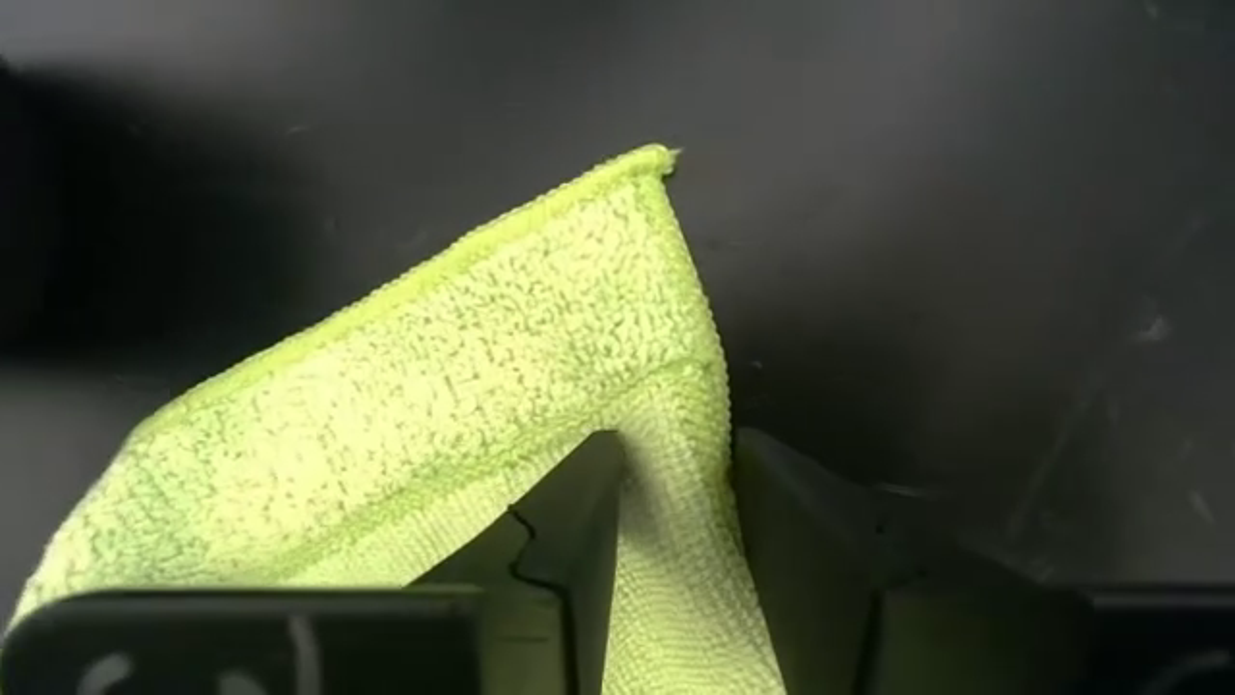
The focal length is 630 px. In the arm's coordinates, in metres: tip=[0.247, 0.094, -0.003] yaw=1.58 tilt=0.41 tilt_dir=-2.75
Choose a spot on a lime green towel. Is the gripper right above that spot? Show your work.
Lime green towel: at (666, 416)
Going straight down, the gripper lands at: (680, 462)
Error right in the picture ≈ -0.002 m
Error up in the picture ≈ 0.009 m
Picture right, in the arm's axes = (cos(yaw), sin(yaw)) = (cos(1.58), sin(1.58)) = (-0.009, 1.000)
Picture up, in the arm's axes = (-sin(yaw), cos(yaw)) = (-1.000, -0.009)
Move = error right × picture right + error up × picture up = -0.002 × (-0.009, 1.000) + 0.009 × (-1.000, -0.009) = (-0.009, -0.002) m
Goal = tip + move = (0.247, 0.094) + (-0.009, -0.002) = (0.238, 0.092) m
Length of the move = √((-0.009)² + (-0.002)²) = 0.009 m
Lined up (within 0.02 m)? 0.009 < 0.02, so yes
